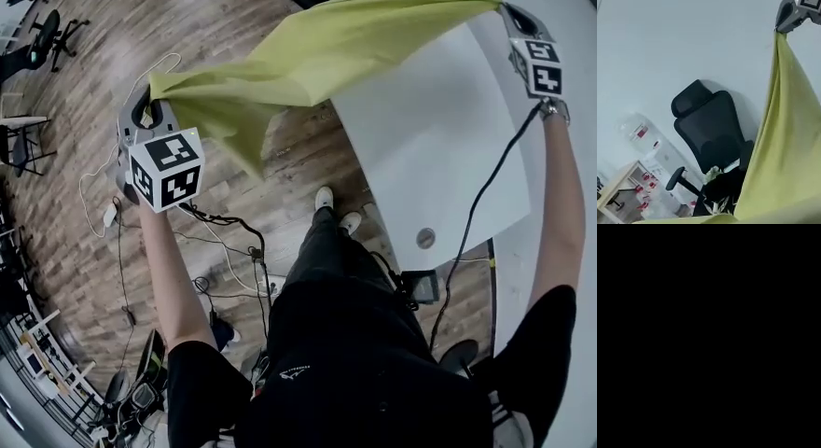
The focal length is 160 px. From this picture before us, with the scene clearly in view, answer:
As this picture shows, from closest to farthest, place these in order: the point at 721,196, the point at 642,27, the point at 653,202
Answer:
the point at 721,196, the point at 642,27, the point at 653,202

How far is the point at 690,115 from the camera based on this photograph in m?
1.311

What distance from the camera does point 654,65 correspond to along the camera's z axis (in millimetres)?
1326

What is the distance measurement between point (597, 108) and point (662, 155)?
4.106 ft

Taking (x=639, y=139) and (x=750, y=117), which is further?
(x=639, y=139)

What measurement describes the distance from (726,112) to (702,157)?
1.412 ft

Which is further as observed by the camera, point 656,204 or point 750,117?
point 656,204

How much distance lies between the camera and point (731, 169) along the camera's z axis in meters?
1.195

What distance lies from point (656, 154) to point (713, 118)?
76.7 centimetres

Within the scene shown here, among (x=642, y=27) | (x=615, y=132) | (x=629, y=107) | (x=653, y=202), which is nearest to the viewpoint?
(x=642, y=27)

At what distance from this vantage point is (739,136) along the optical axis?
1.194 meters

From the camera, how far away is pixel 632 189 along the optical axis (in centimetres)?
315.0

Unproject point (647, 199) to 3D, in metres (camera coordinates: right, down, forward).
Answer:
(-0.647, 0.968, 1.480)

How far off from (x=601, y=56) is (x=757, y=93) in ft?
4.768

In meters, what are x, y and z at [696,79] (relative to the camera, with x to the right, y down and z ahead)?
(-0.088, -0.246, 1.283)

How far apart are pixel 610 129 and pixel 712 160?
1734 millimetres

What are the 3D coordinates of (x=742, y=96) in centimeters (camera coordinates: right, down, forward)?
(23.5, -11.3, 122.7)

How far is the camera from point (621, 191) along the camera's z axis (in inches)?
139.57

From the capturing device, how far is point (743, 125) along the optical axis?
1336 mm

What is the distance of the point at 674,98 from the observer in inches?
53.00

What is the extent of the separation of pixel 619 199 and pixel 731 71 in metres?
3.975

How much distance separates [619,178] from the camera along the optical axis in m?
2.049

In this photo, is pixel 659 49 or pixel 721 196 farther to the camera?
pixel 659 49
